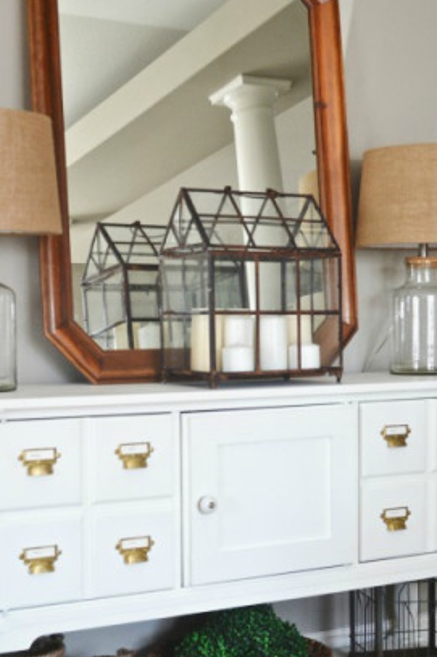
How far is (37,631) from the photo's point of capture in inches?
81.5

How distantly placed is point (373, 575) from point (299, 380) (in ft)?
1.60

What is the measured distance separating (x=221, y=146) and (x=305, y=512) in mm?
915

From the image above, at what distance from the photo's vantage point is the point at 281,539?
233cm

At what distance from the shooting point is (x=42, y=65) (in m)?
2.47

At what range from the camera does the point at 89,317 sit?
2.51m

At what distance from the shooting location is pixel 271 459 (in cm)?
232

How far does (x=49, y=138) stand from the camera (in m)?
2.32

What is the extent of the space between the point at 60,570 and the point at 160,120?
111 centimetres

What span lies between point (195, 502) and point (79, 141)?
0.88 metres

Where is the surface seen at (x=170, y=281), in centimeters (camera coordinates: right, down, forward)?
(-11, -11, 255)

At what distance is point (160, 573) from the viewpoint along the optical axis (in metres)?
2.20

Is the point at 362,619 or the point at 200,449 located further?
the point at 362,619

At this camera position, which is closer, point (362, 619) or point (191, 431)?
point (191, 431)

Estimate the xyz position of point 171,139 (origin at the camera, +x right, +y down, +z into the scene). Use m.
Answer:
(-0.11, -0.45, 2.62)

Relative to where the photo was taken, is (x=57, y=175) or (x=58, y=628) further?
(x=57, y=175)

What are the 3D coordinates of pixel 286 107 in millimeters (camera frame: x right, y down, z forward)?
(171, -557, 2775)

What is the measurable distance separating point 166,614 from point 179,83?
4.10 feet

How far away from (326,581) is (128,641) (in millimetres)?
558

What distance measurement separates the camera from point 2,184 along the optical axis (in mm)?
2213

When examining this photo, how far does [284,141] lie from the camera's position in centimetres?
277
